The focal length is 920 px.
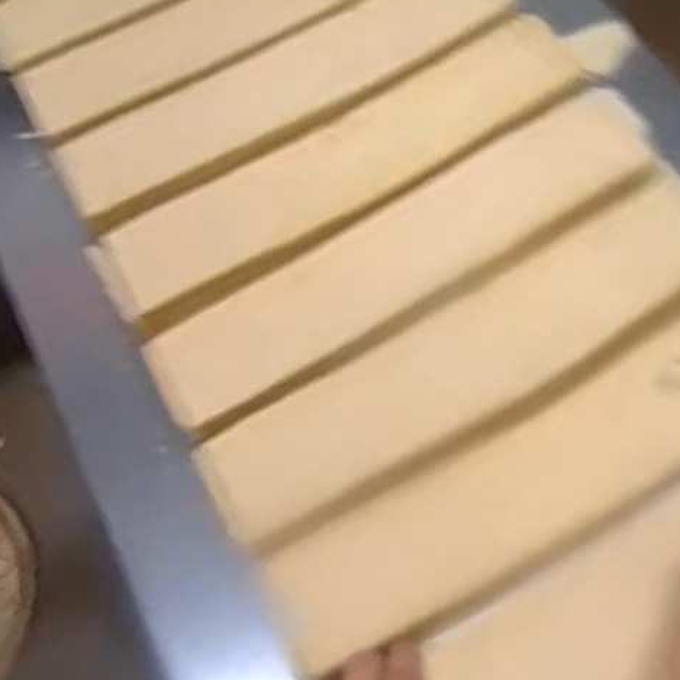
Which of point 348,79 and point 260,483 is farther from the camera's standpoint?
point 348,79

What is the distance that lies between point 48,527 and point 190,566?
100.3 cm

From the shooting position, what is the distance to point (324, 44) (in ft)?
2.405

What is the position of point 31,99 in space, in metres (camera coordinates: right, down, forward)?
(-0.251, -0.196, 0.755)

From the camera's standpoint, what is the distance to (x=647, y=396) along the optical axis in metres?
0.572

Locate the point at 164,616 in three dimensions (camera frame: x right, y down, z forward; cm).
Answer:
(-12.1, 19.1, 64.2)

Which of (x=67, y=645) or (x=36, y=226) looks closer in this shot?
(x=36, y=226)

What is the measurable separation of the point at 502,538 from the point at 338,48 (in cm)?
40.8

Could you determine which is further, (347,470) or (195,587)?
(195,587)

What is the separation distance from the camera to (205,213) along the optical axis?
65.6 cm

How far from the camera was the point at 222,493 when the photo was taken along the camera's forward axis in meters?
0.582

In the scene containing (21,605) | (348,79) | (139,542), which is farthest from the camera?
(21,605)

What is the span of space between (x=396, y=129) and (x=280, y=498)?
28.4 centimetres

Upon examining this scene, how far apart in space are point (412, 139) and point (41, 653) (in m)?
1.287

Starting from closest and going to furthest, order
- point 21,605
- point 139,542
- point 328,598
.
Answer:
point 328,598, point 139,542, point 21,605

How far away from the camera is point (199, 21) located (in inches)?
29.13

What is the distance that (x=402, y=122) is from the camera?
2.238 ft

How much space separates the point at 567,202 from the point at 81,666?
4.456ft

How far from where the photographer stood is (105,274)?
657 mm

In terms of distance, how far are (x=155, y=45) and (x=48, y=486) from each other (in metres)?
1.031

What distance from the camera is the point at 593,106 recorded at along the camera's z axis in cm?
65.1

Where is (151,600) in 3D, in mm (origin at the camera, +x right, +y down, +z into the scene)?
(-130, 181, 643)

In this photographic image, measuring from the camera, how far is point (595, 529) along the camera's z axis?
565 millimetres
